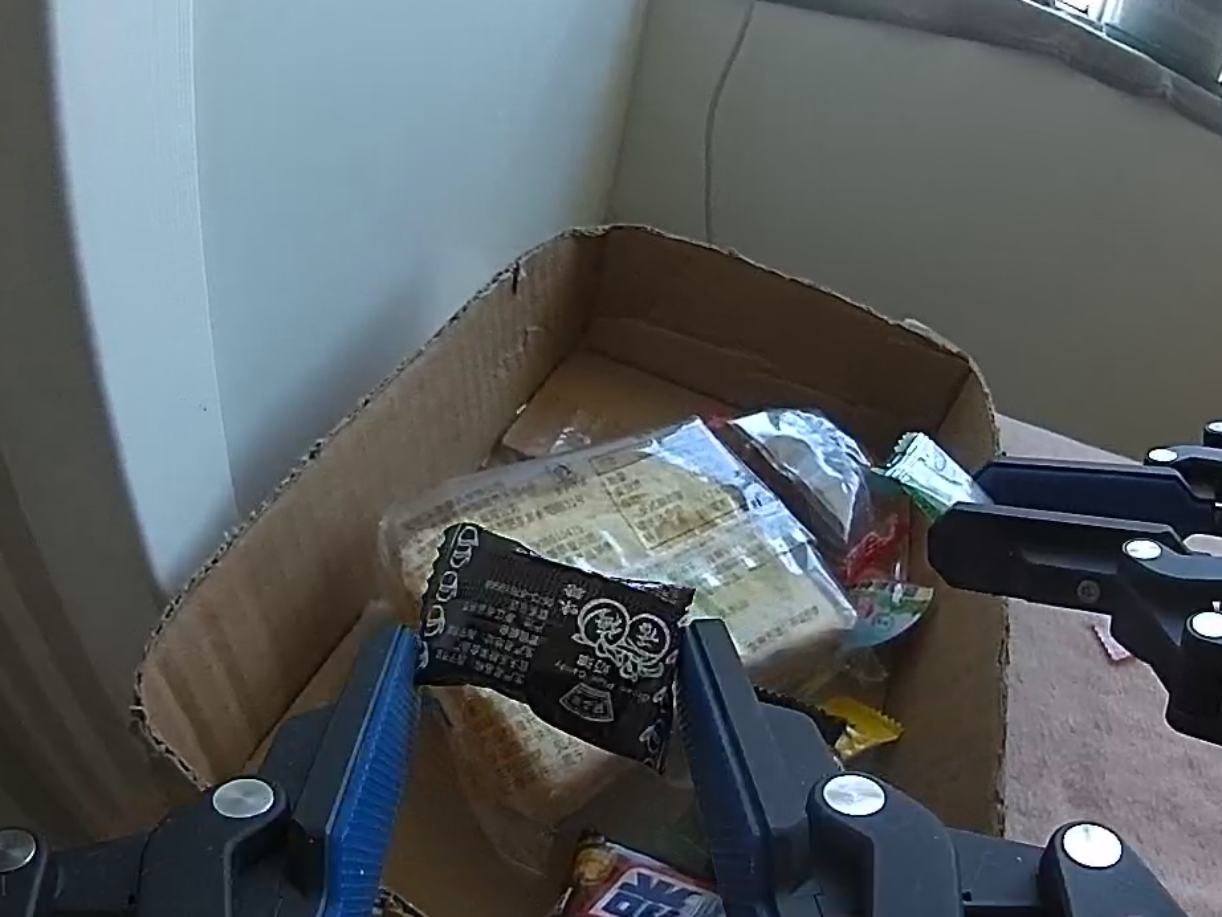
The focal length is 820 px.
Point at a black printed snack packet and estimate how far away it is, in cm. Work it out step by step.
Location: (549, 640)
Opposite edges: (533, 715), (576, 568)
Size in the image = √((576 − 533)² + (715 − 568)²) = 153 px
Actual size ≈ 2.3 cm
Depth = focal length × actual size / size in the image = 820 × 2.3 / 153 = 12.3 cm
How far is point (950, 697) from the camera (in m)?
0.19
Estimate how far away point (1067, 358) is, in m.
0.69
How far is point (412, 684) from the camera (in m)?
0.11
